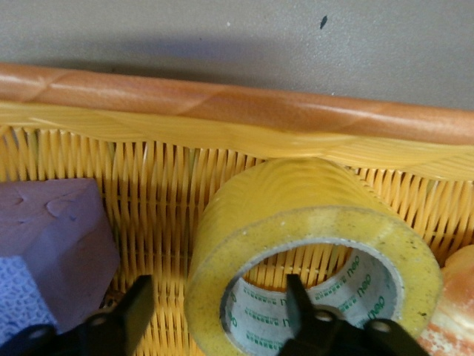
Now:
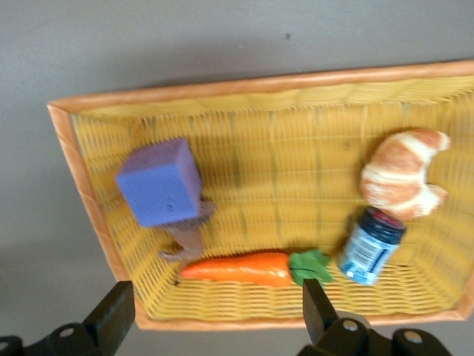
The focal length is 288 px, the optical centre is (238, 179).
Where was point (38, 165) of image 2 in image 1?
out of view
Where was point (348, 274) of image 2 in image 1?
out of view
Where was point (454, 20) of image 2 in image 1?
out of view
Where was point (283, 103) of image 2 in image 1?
[295, 152]
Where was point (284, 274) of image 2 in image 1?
out of view
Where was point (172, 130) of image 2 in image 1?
[73, 161]
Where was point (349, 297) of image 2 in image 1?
out of view
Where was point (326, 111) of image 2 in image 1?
[366, 177]
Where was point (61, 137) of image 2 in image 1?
out of view
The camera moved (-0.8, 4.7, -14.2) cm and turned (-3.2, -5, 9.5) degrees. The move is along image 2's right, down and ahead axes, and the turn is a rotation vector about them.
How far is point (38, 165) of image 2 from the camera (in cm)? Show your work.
Match in image 1: out of view, so can't triangulate
Depth ~ 33.5 cm
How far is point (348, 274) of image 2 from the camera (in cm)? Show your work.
Match in image 1: out of view, so can't triangulate
Depth ~ 32.7 cm
